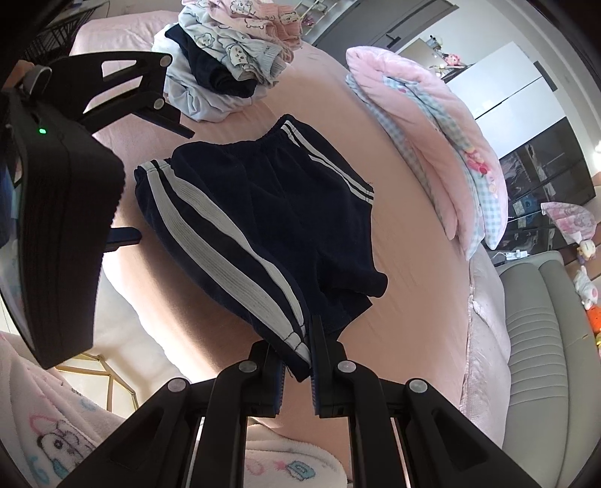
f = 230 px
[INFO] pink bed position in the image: (413, 263)
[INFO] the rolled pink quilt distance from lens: 619 mm.
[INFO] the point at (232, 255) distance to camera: 100 mm.
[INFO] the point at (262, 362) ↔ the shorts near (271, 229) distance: 152 mm.
